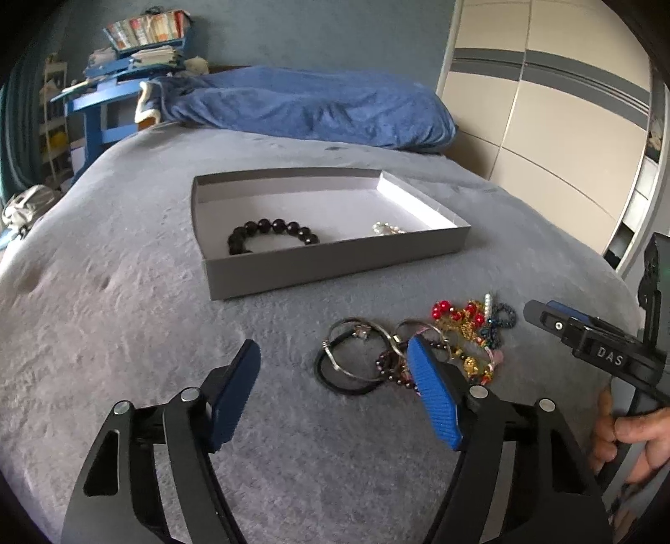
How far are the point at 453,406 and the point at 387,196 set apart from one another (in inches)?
14.74

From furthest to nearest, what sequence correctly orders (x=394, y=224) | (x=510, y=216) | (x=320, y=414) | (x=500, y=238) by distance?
(x=510, y=216) > (x=500, y=238) > (x=394, y=224) > (x=320, y=414)

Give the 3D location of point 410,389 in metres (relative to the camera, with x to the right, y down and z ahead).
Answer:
(0.045, 0.068, 0.140)

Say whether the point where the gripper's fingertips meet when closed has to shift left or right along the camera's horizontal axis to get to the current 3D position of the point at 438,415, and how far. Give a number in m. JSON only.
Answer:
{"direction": "right", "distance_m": 0.035}

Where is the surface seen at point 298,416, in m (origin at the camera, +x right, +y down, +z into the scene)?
(-0.019, 0.072, 0.118)

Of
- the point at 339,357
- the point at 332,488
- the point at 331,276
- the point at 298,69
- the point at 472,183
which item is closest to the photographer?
the point at 332,488

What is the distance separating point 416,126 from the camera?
2.992 ft

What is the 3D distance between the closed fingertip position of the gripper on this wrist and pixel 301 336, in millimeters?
37

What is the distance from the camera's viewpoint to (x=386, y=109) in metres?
0.924

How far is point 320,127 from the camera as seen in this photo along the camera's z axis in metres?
0.900

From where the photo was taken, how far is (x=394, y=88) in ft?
3.082

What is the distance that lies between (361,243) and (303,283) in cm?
5.5

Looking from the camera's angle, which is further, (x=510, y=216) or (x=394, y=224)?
(x=510, y=216)

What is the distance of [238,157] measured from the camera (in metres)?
0.477

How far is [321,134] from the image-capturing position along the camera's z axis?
0.909 m

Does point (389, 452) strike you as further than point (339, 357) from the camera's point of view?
No

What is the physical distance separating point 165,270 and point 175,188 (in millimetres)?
206

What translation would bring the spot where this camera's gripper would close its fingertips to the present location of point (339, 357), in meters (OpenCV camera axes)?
(0.003, 0.015, 0.022)

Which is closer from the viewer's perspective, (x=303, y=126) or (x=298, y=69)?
(x=303, y=126)

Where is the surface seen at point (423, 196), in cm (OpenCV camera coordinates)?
(12.7, -11.7, 34.6)

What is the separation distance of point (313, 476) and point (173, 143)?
31.04 inches

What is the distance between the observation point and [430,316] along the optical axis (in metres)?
0.196

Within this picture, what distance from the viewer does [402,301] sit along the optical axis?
0.670 ft

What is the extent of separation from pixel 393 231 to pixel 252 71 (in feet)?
4.005

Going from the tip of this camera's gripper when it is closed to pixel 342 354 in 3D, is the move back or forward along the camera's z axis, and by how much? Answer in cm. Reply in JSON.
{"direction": "forward", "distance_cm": 2.5}

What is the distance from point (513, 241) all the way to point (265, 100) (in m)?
0.982

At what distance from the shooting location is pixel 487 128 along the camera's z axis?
1.276 metres
